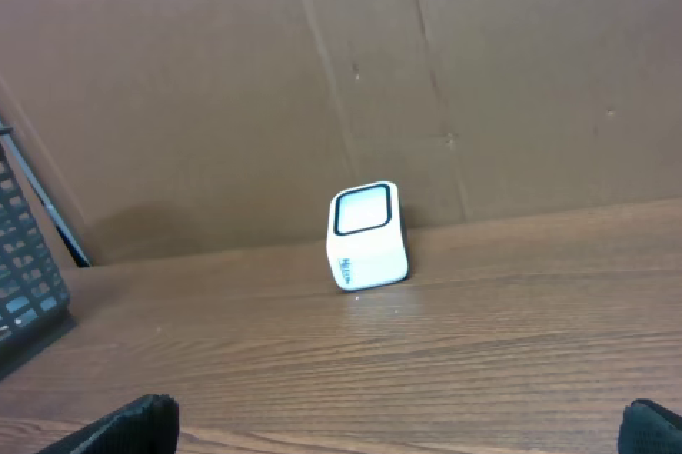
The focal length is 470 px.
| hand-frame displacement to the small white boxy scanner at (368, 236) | Left: 4 centimeters; down: 13 centimeters; forward: 42 centimeters |
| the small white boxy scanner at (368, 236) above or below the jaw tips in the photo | Above |
